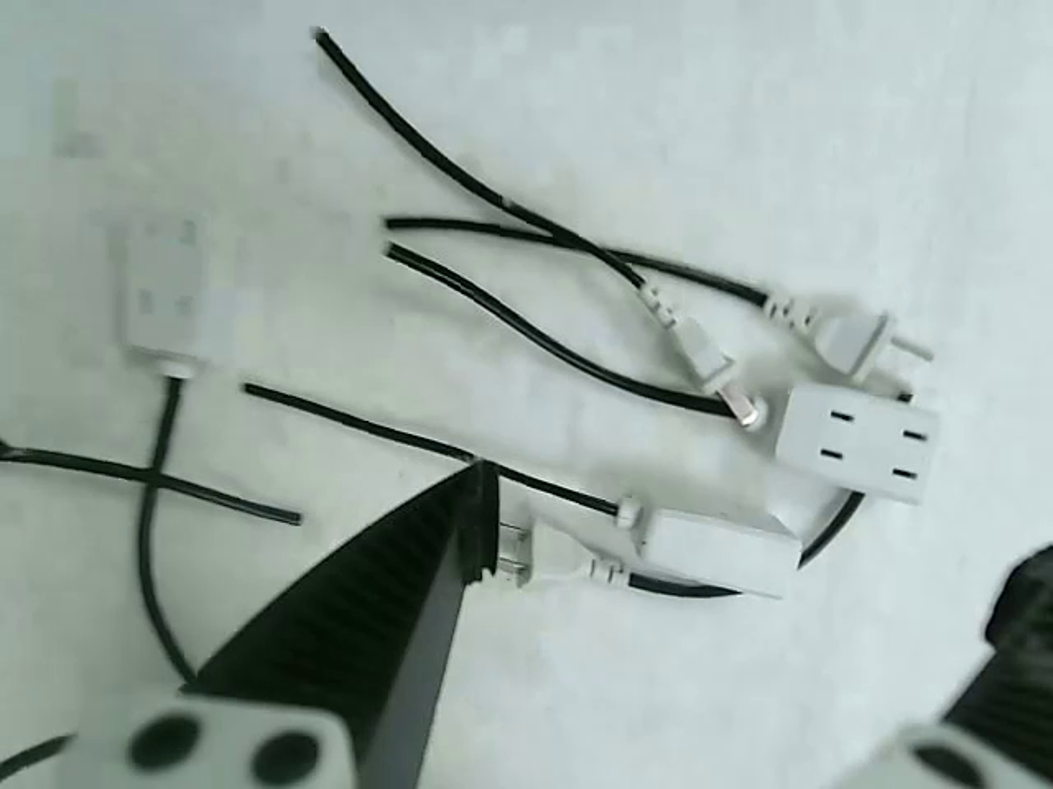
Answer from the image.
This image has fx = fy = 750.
Find the true width of the white plug at x=864, y=442.

2.9 centimetres

I want to know how far the white plug at x=864, y=442 is from the camera.

22.4 centimetres

